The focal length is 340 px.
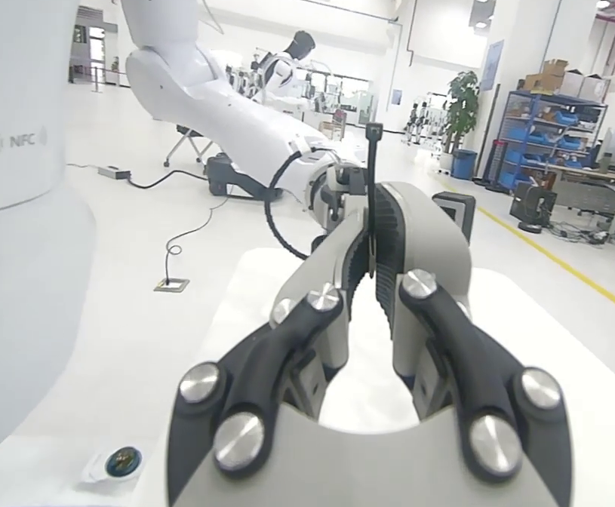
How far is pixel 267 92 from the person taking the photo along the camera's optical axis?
9.056 ft

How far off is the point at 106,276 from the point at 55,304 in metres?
1.723

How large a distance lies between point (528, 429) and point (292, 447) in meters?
0.042

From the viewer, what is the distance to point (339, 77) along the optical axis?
6115 mm

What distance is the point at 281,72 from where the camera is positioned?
2.682 metres

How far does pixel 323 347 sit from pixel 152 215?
2.713 meters

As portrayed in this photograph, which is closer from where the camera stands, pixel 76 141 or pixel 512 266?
pixel 512 266

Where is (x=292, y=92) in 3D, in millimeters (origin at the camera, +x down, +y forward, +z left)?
(-1468, 2933, 126)

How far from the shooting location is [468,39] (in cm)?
561.9

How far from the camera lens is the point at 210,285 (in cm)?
188.1

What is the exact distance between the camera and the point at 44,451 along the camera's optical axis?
28.54 inches

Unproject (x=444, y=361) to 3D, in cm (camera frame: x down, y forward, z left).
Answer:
(2.4, 7.4, -3.1)

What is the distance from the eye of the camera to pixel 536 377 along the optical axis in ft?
0.214

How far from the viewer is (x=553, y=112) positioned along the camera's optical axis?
363.2cm

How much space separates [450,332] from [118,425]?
1343 mm

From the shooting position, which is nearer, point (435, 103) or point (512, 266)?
point (512, 266)

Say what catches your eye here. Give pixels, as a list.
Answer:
- black zip tie [373,156]
